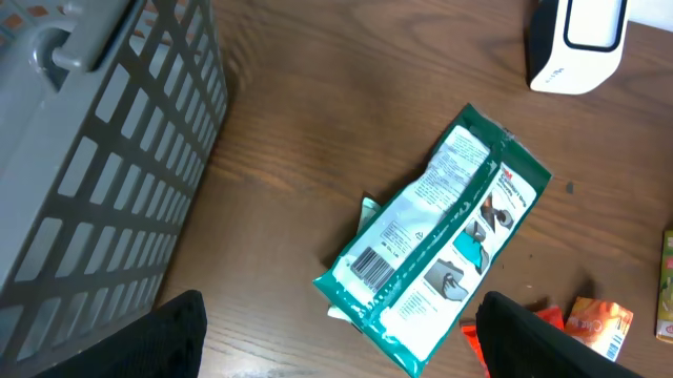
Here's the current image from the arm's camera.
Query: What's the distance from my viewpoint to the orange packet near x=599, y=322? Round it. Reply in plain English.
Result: From the lens, the orange packet near x=599, y=322 is about 0.35 m away.
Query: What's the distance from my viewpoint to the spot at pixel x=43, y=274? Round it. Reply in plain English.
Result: From the lens, the spot at pixel x=43, y=274 is about 0.14 m away.
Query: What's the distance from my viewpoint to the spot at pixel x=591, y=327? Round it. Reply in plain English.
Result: From the lens, the spot at pixel x=591, y=327 is about 0.35 m away.
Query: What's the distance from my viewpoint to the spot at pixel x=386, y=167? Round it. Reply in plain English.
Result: From the lens, the spot at pixel x=386, y=167 is about 0.41 m away.
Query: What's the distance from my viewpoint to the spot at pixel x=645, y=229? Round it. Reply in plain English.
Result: From the lens, the spot at pixel x=645, y=229 is about 0.43 m away.
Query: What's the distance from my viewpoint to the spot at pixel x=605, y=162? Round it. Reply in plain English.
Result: From the lens, the spot at pixel x=605, y=162 is about 0.44 m away.
